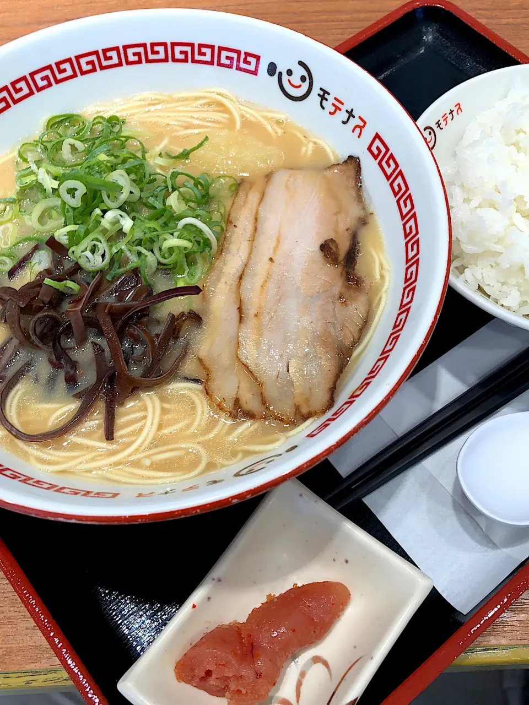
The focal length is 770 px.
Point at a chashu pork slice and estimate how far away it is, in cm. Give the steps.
Position in the image: (304, 288)
Opposite edges: (287, 419), (317, 172)
Span in the image = √((317 − 287)² + (419 − 172)²) = 249 px
Real span ≈ 9.6 cm
Depth = focal length × real span / span in the image = 770 × 9.6 / 249 = 29.7 cm
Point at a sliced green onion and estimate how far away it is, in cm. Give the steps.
Position in the image: (187, 151)
Opposite edges: (154, 160), (208, 138)
Span in the image = √((208 − 154)² + (160 − 138)²) = 58 px
Real span ≈ 2.5 cm
Depth = focal length × real span / span in the image = 770 × 2.5 / 58 = 33.2 cm
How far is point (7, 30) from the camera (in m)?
0.398
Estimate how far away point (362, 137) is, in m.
0.312
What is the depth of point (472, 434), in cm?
30.8
